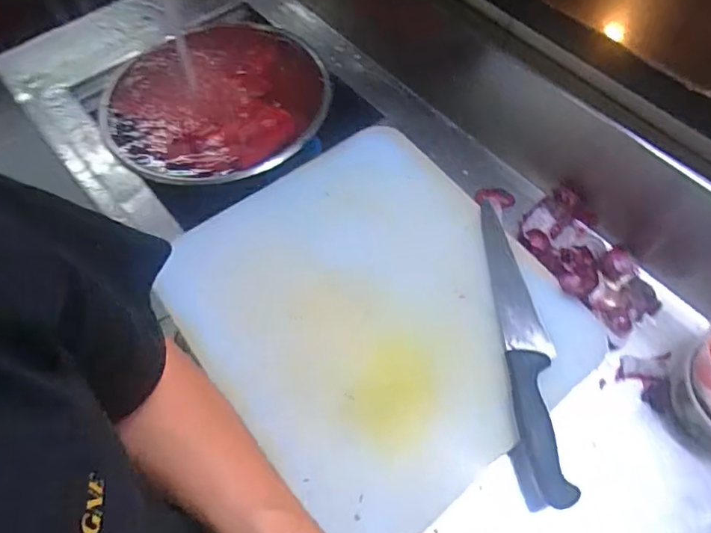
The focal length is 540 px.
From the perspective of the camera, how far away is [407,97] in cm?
75.6

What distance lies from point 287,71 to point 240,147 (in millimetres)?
153

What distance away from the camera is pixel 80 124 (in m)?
0.755

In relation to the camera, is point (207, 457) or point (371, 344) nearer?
point (207, 457)

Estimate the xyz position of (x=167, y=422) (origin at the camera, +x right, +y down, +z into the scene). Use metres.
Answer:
(-0.117, 0.098, 0.364)

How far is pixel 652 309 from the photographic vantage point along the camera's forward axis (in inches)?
22.55

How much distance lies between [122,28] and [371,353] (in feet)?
2.143

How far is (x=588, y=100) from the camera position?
1.771 feet

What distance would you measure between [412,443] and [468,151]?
0.392m

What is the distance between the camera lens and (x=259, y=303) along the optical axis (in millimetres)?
583

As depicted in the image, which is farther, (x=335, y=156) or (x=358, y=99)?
(x=358, y=99)

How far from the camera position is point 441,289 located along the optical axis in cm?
57.4

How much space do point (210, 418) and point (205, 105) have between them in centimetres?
49.0

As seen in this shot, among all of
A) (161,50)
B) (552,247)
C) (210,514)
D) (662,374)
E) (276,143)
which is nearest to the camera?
(210,514)

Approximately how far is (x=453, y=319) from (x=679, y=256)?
0.960ft

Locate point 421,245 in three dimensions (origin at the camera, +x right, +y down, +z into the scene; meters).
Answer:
(0.074, -0.024, 0.601)

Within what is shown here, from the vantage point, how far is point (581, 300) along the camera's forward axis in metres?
0.565

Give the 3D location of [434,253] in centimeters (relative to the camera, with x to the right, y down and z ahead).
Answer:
(8.8, -1.6, 59.6)

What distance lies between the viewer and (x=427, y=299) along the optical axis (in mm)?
572

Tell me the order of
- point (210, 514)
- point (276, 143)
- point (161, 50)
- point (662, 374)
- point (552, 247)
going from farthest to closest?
point (161, 50) → point (276, 143) → point (552, 247) → point (662, 374) → point (210, 514)

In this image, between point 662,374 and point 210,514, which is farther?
point 662,374

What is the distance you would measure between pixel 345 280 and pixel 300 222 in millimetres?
92

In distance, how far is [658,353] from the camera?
1.810ft
